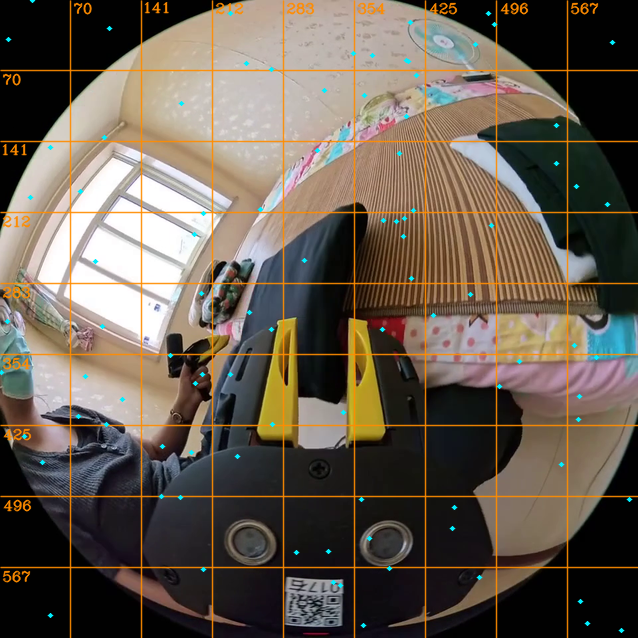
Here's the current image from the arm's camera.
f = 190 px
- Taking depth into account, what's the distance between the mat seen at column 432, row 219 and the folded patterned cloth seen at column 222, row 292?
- 30.1 inches.
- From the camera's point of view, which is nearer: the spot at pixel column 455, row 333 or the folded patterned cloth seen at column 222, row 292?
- The spot at pixel column 455, row 333.
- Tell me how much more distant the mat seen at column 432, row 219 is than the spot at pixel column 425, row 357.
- 1.5 inches.
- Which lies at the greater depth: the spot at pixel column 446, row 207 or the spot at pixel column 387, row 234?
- The spot at pixel column 387, row 234.
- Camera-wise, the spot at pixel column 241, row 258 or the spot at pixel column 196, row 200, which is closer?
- The spot at pixel column 241, row 258.
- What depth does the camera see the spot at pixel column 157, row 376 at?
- 52.2 inches.
